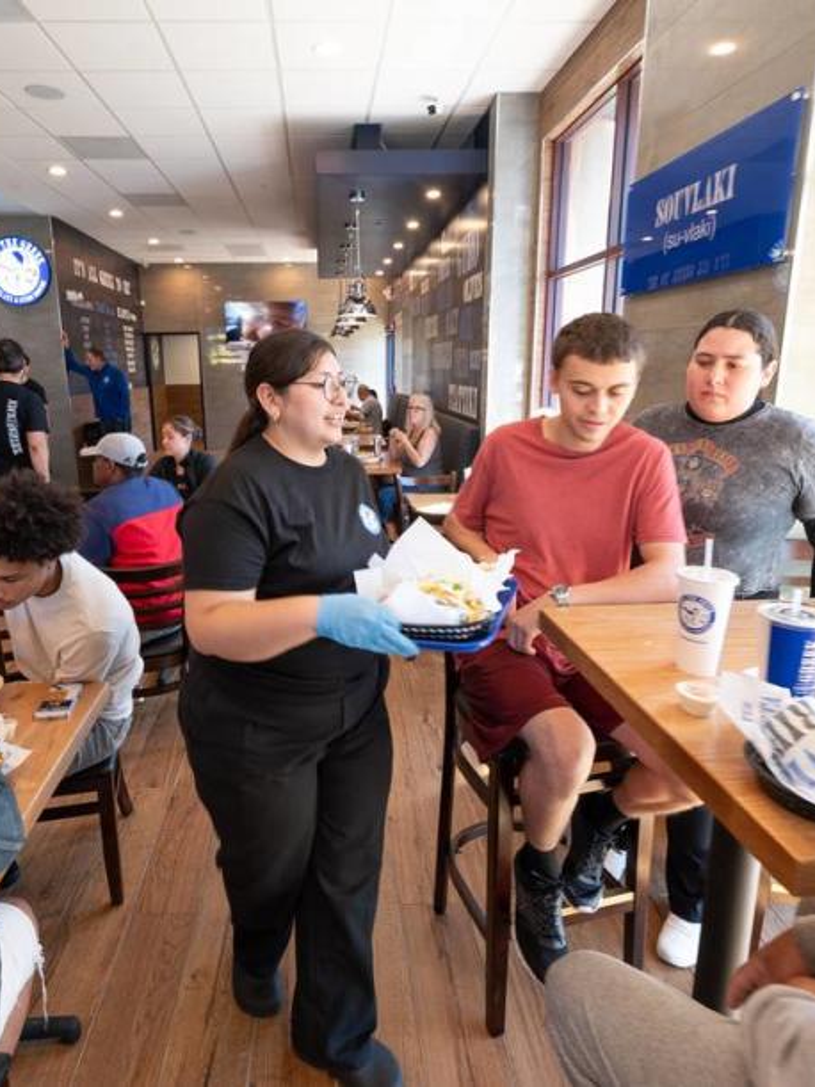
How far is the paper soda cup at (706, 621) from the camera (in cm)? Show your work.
Opposite edges: (710, 566), (691, 676)
True size: about 18.5 cm
Apparent size = sqrt((710 - 691)^2 + (676 - 566)^2) = 112 px
Focal length: about 710 px
Depth = focal length * true size / apparent size = 710 * 18.5 / 112 = 117.3 cm
